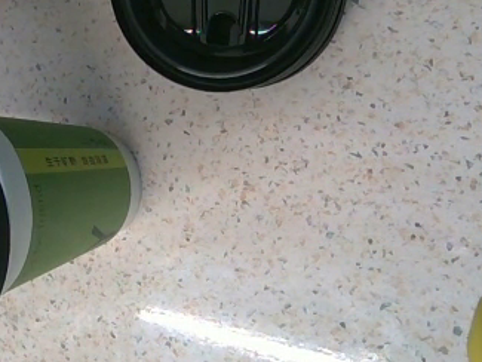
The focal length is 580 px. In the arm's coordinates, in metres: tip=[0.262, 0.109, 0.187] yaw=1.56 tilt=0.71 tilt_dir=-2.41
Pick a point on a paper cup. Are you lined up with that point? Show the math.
Paper cup: at (67, 192)
Where the gripper would land if lowered vertically: (390, 201)
Offset right in the image: about -0.119 m
Offset up in the image: about 0.006 m
Image right, in the arm's axes = (cos(yaw), sin(yaw)) = (cos(1.56), sin(1.56)) = (0.011, 1.000)
Image up, in the arm's axes = (-sin(yaw), cos(yaw)) = (-1.000, 0.011)
Move = offset right * image right + offset up * image up = -0.119 * (0.011, 1.000) + 0.006 * (-1.000, 0.011) = (-0.007, -0.119) m
Goal = tip + move = (0.262, 0.109) + (-0.007, -0.119) = (0.255, -0.010) m
Length of the move = sqrt((-0.007)^2 + (-0.119)^2) = 0.119 m
Lined up (within 0.02 m)? 0.119 >= 0.02, so no
